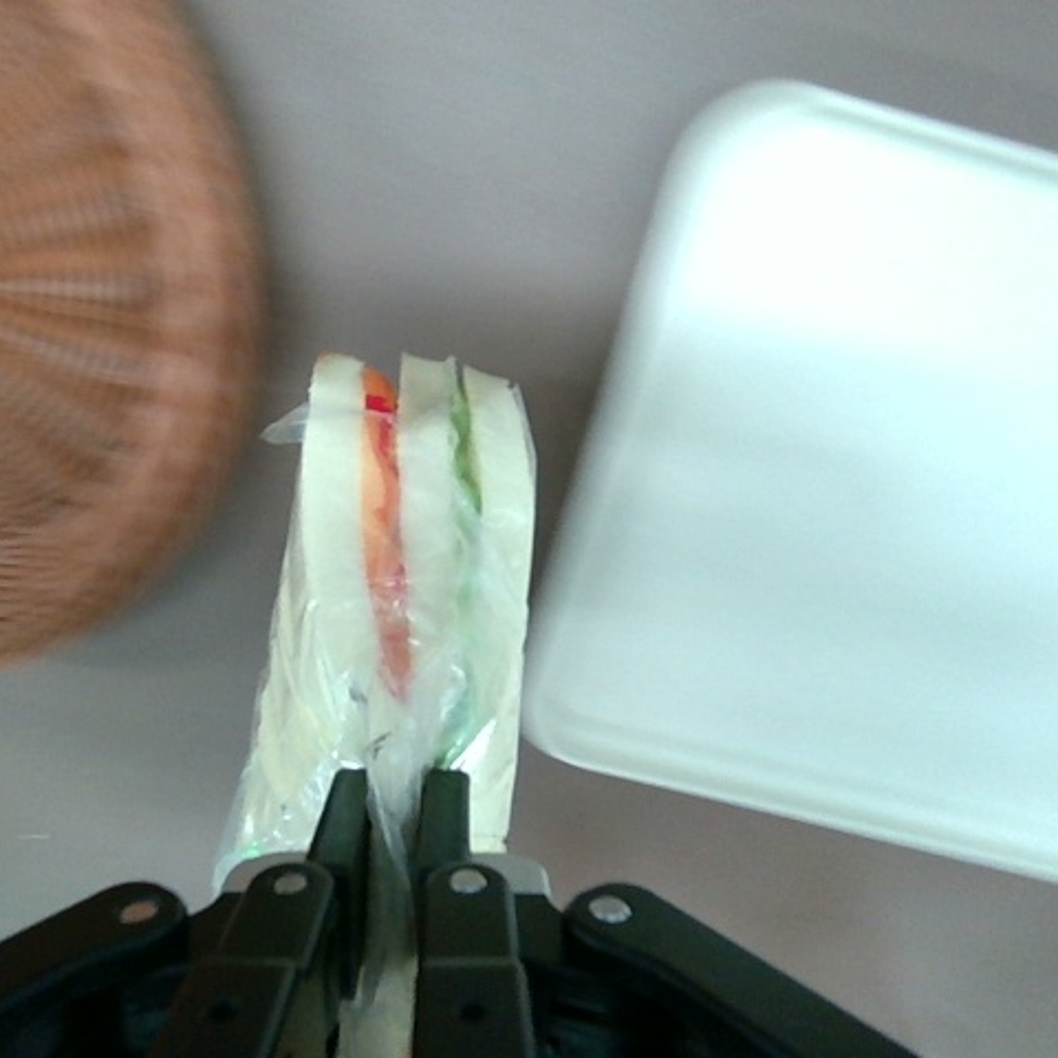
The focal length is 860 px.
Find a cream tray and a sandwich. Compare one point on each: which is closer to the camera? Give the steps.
Cream tray: pixel (904, 439), depth ≈ 30.9 cm
Sandwich: pixel (397, 594), depth ≈ 14.8 cm
Comparison: 14.8 < 30.9
Answer: sandwich
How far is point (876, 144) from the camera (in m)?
0.271
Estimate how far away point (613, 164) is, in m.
0.279
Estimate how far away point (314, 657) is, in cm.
14.7
